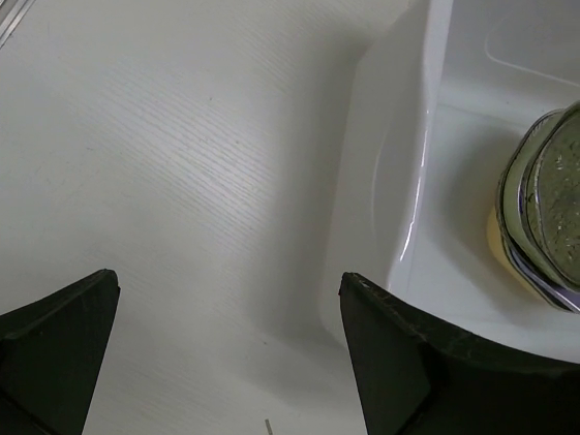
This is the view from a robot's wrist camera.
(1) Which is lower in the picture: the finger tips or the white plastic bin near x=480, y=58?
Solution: the finger tips
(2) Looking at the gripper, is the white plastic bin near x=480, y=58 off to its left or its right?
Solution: right
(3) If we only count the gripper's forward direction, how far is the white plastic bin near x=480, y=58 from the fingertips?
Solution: 0.265 meters
